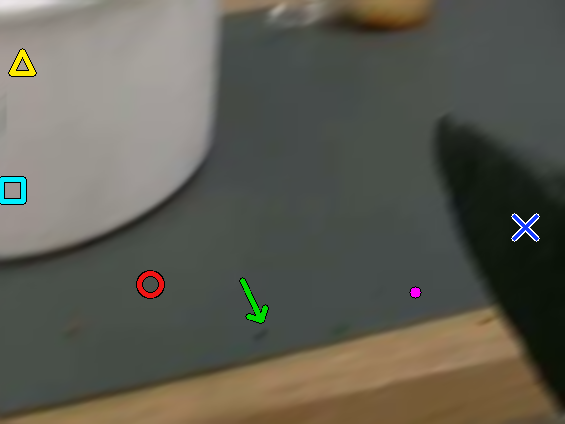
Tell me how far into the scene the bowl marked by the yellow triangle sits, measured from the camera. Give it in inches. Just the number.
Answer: 7.7
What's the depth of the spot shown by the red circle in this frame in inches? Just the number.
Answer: 9.0
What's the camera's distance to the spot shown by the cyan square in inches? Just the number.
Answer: 8.6
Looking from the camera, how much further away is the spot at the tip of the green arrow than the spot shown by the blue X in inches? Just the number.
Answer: 4.4
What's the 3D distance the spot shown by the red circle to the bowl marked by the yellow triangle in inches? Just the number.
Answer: 3.3
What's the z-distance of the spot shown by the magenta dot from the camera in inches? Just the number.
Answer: 8.9
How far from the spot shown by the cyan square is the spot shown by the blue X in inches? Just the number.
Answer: 7.5
